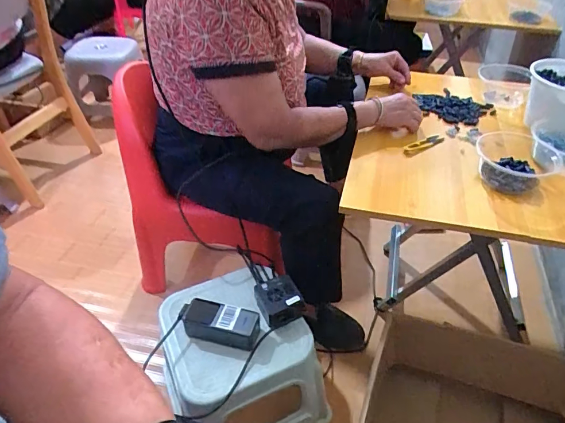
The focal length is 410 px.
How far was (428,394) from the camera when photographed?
93.4 centimetres

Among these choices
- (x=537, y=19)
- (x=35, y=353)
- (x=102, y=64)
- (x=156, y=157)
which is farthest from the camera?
(x=102, y=64)

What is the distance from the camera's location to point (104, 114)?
2093 mm

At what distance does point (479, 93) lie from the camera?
1017 mm

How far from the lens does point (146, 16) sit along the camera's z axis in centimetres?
87.6

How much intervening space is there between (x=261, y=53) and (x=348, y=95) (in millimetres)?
465

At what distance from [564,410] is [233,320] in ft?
2.273

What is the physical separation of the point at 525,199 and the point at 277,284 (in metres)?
0.481

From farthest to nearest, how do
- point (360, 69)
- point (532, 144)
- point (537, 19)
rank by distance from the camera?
point (537, 19) > point (360, 69) > point (532, 144)

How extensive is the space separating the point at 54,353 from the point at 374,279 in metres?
1.063

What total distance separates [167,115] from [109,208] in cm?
80.2

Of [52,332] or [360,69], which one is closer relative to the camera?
[52,332]

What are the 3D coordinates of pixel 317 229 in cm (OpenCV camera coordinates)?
(8.1, 4.1, 94.9)

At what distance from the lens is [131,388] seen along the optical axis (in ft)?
1.038

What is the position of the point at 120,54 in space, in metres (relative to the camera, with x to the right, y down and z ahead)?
(-0.778, -0.761, 2.056)

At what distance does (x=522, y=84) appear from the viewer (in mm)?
956

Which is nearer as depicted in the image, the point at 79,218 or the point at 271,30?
the point at 271,30

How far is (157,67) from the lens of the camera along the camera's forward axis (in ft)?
2.974

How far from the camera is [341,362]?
3.347 ft

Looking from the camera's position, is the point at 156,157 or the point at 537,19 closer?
the point at 156,157

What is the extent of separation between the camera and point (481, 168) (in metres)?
0.755

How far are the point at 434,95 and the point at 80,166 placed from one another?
141.5 cm

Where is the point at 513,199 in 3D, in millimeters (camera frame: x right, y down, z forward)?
(402, -21, 699)
